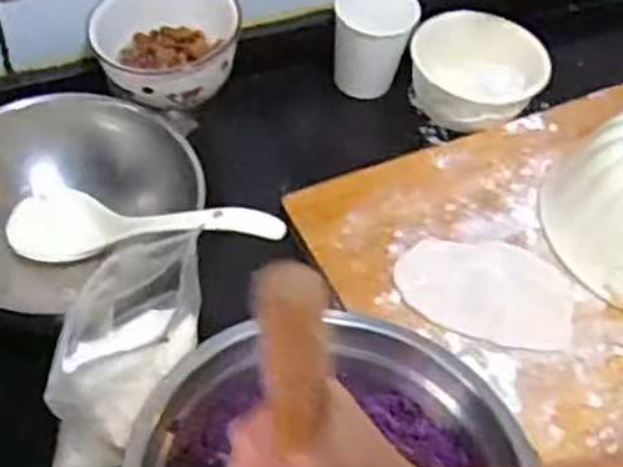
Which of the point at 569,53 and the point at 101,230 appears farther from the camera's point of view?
the point at 569,53

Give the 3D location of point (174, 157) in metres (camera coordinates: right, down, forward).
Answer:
(-0.099, -0.054, 0.582)

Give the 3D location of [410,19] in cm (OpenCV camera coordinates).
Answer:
(8.6, -18.9, 73.7)

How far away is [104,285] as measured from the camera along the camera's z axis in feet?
1.458

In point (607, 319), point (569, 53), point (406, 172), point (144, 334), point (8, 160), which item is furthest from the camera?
point (569, 53)

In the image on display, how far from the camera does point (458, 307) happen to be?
0.615 m

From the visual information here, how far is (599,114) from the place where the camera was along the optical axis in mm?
766

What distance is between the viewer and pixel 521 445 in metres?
0.504

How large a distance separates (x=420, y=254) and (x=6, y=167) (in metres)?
0.315

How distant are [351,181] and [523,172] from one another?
0.153 m

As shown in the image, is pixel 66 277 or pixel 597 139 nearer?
pixel 66 277

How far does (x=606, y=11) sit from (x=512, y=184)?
0.339m

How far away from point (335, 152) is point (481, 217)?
17.0cm

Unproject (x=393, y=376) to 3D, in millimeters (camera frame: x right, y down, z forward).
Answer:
(53, 93, 540)

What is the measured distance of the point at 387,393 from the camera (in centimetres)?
54.3

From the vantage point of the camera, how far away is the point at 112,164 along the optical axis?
1.944 feet

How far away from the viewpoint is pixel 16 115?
22.73 inches

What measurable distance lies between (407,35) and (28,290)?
15.39 inches

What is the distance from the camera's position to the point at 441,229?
66.2cm

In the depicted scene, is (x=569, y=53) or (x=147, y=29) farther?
(x=569, y=53)

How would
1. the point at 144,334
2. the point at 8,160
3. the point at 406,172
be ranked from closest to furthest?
the point at 144,334 < the point at 8,160 < the point at 406,172

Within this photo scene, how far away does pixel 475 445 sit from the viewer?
0.518 meters

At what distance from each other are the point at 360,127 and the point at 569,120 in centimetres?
18.5
